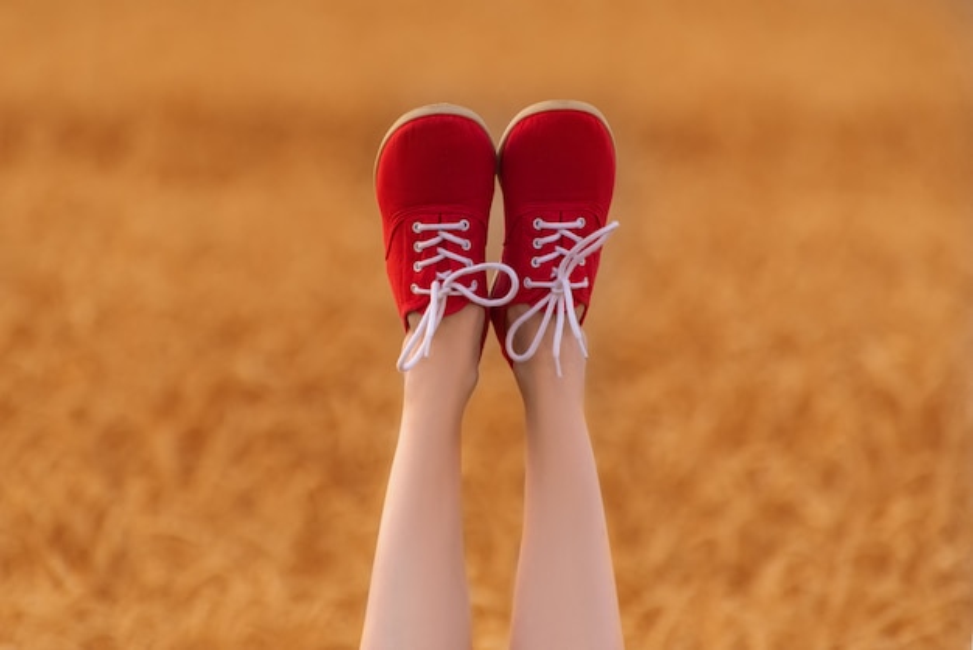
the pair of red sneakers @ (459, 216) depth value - 1.22 m
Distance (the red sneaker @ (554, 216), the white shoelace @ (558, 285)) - 0.07 m
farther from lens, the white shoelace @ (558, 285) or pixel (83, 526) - pixel (83, 526)
